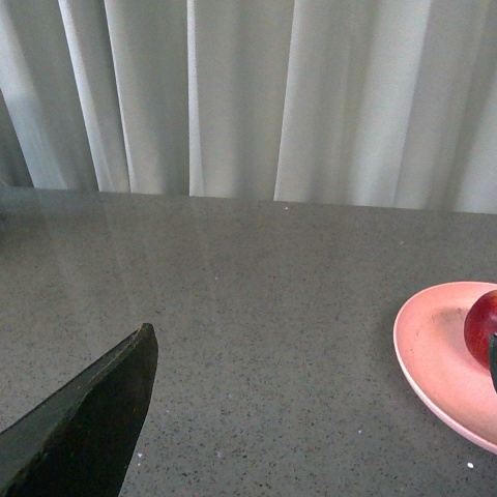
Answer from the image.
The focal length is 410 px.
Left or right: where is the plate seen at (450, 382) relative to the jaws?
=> right
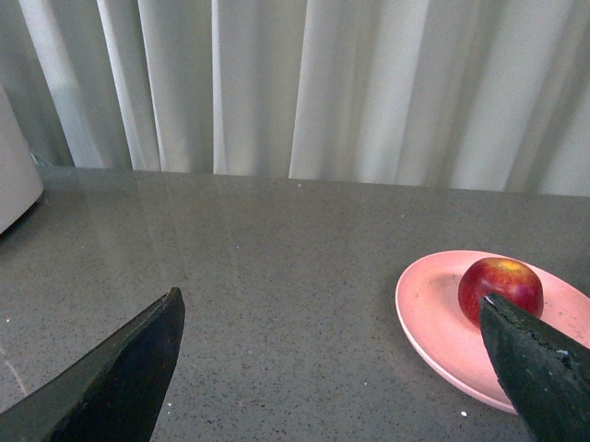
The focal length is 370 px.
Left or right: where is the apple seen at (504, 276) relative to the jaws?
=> right
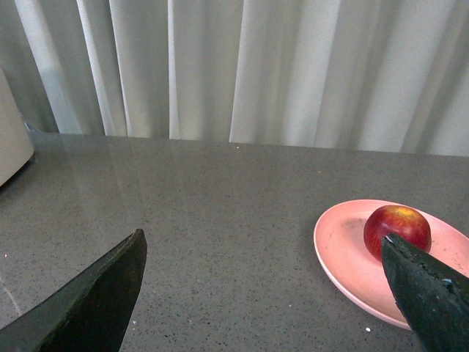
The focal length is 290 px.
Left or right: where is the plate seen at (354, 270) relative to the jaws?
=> right
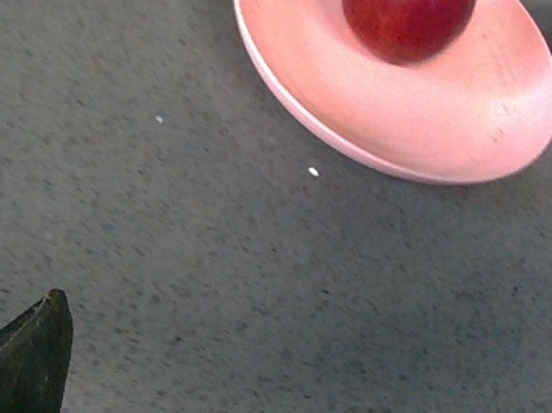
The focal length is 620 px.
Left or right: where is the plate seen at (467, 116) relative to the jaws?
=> right
